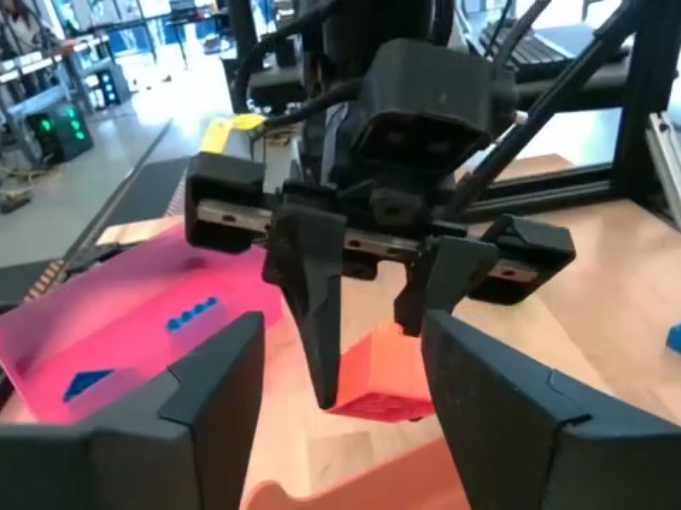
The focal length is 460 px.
Q: Which is the closer of the two, point x=399, y=425 or point x=403, y=179?
1: point x=403, y=179
2: point x=399, y=425
A: 1: point x=403, y=179
Q: what depth is point x=430, y=230 at
1: 22.6 cm
2: 83.6 cm
3: 54.0 cm
4: 34.9 cm
A: 1: 22.6 cm
Q: Between point x=219, y=265 and point x=192, y=82, what's closest to the camera?
1: point x=192, y=82
2: point x=219, y=265
A: 2: point x=219, y=265
